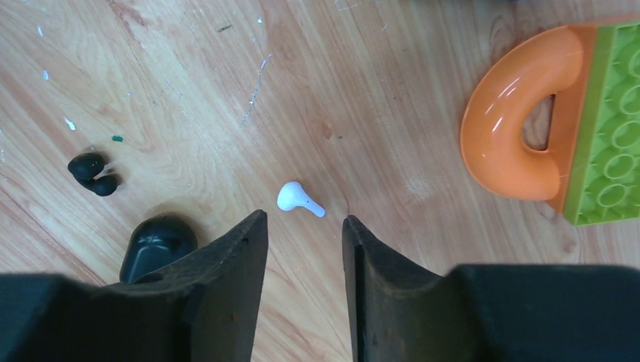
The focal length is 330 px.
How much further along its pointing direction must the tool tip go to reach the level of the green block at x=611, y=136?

about 1.1in

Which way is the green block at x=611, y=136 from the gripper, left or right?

right

